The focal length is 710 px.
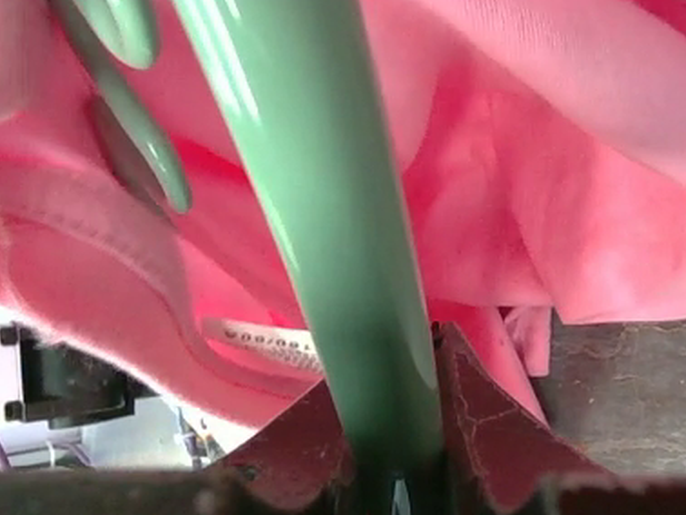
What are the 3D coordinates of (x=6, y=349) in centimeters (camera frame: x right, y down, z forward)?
(-21.3, 5.9, 47.3)

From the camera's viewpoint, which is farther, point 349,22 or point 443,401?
point 443,401

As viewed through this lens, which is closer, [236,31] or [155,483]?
[155,483]

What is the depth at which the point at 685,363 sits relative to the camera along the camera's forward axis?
25.7 centimetres

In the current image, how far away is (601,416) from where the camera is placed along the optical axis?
0.287 metres

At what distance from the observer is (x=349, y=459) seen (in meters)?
0.085

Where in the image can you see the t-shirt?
(599, 64)

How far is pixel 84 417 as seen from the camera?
1.612 ft

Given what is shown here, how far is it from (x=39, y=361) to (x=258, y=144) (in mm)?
465

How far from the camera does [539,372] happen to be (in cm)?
31.0

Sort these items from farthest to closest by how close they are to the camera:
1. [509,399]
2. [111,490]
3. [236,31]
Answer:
[509,399], [236,31], [111,490]

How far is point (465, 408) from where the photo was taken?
0.319 feet

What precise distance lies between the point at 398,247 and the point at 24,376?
0.458m

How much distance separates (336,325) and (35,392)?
0.451 meters

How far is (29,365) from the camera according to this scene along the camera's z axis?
1.562 ft

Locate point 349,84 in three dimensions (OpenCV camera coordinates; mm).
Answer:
(1, -15, 61)

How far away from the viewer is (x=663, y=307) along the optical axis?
246mm

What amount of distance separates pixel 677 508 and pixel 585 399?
0.923 feet
